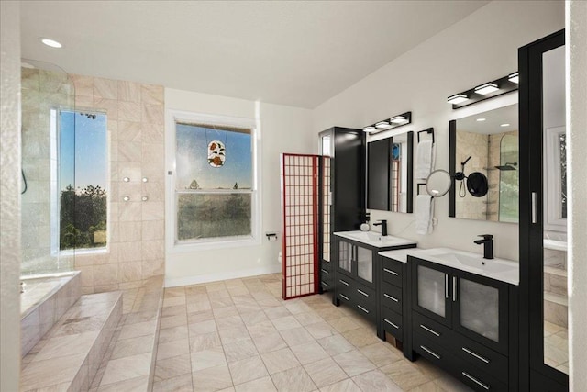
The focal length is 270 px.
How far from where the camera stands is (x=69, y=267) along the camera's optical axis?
289 centimetres

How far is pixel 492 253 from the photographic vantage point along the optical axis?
212cm

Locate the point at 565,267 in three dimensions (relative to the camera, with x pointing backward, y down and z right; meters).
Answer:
(-1.35, 0.36, 1.36)

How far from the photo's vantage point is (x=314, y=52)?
2992 millimetres

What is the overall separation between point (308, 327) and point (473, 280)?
171cm

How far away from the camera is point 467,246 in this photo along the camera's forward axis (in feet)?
7.73

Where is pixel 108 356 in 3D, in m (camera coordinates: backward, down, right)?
(-2.13, 1.27, -1.46)

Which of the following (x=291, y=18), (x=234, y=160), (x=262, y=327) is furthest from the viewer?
(x=234, y=160)

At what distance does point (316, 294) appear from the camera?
383 cm

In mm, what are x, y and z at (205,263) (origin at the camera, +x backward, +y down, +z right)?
(-4281, 1059, -1386)

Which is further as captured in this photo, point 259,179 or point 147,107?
point 259,179

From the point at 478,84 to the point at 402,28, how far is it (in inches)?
34.9

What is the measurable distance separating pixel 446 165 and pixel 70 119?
13.2 feet

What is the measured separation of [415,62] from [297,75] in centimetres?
143

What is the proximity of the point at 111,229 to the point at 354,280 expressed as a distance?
3.31 metres

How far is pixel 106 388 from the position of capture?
1788 mm

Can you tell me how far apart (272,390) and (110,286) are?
293cm

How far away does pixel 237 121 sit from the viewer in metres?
4.47

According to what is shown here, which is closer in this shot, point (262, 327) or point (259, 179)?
point (262, 327)

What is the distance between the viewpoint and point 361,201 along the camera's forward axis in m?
3.68

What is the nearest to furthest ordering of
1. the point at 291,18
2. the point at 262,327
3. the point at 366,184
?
the point at 291,18, the point at 262,327, the point at 366,184

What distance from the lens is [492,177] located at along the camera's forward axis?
2180 mm

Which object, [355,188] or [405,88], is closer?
[405,88]
